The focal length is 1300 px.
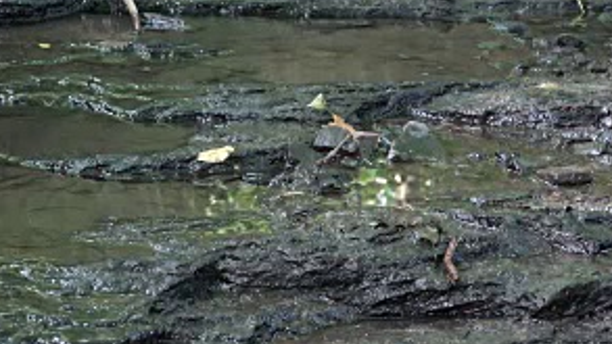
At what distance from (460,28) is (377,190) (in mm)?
2151

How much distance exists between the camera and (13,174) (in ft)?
14.8

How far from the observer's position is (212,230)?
4121 millimetres

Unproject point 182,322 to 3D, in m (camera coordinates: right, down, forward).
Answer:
(-0.34, 0.42, 3.58)

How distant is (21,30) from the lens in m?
6.12

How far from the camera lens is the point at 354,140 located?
15.8 feet

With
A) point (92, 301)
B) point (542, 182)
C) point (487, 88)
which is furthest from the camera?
point (487, 88)

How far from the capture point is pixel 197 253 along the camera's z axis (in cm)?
391

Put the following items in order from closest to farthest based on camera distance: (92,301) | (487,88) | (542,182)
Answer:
1. (92,301)
2. (542,182)
3. (487,88)

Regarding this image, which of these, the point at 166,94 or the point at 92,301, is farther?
the point at 166,94

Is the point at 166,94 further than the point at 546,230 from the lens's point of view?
Yes

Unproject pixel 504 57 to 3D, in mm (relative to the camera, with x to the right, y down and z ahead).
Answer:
(903, -525, 5974)

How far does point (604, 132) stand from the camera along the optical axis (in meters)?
5.11

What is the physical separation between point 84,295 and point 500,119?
217 centimetres

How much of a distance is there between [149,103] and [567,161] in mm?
1653

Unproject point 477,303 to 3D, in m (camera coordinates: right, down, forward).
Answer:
(0.49, 0.38, 3.78)

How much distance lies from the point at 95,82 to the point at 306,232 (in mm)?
1713

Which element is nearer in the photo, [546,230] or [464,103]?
[546,230]

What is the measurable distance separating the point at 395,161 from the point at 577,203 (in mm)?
692

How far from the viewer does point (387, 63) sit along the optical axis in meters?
5.83

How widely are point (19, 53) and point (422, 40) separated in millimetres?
1894

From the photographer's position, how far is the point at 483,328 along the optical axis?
3.68 m

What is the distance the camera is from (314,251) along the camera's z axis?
3.91 m
